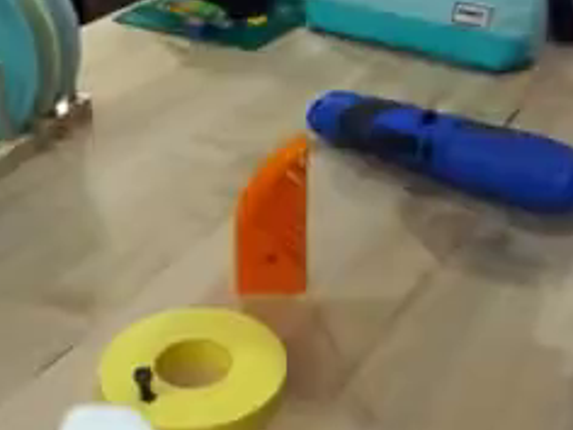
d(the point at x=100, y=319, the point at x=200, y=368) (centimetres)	7.3
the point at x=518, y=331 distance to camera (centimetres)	46.1
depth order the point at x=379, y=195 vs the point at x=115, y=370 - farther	point at x=379, y=195
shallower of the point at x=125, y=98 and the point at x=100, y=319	point at x=100, y=319
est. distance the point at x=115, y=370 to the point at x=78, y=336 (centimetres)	5.5
